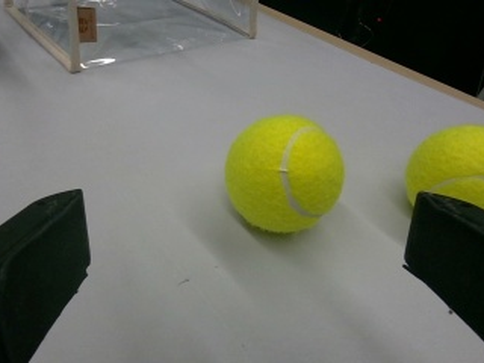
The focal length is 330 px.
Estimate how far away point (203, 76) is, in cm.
34.4
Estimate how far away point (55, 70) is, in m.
0.320
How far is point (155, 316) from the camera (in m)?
0.155
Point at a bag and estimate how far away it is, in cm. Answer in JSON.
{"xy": [126, 23], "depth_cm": 43.3}
